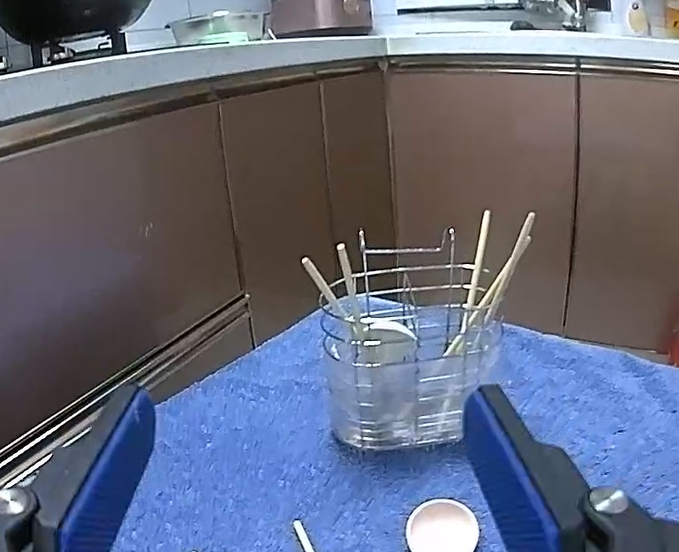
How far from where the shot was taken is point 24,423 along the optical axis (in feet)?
1.679

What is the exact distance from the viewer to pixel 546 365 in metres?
0.530

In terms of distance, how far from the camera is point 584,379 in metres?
0.501

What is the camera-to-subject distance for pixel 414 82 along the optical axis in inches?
46.60

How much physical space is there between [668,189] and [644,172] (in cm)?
6.7

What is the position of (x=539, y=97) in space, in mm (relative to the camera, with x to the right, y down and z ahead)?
(434, -375, 1057)

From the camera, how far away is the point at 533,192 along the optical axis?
115.0cm

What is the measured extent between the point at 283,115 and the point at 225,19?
457 mm

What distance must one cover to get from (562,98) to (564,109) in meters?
0.023

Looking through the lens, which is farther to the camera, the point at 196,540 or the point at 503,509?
the point at 196,540

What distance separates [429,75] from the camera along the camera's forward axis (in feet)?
3.797

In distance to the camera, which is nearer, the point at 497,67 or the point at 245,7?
the point at 497,67

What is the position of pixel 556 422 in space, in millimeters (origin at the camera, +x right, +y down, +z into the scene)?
(197, 134, 449)

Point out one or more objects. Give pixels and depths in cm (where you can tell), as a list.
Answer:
- clear utensil holder (410, 378)
- blue towel (626, 447): 40.5 cm

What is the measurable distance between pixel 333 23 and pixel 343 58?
552 millimetres

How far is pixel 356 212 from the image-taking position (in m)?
1.162

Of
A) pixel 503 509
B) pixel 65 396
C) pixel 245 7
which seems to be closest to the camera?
pixel 503 509

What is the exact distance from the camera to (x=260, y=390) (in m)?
0.533
